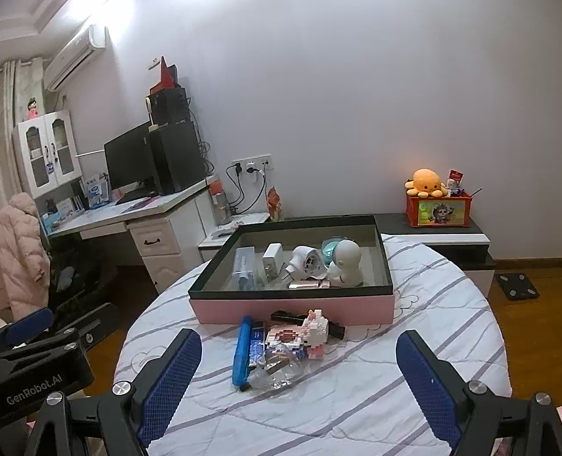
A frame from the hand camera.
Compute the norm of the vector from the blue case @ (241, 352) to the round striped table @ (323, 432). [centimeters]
13.6 centimeters

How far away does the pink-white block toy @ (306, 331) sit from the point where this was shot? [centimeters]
27.5 centimeters

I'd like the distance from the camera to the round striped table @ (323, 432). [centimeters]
19.2 centimeters

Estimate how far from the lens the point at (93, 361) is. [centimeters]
124.2 centimeters

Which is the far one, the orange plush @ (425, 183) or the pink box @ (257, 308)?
the orange plush

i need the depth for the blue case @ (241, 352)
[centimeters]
29.1 centimeters

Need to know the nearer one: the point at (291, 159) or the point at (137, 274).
the point at (291, 159)

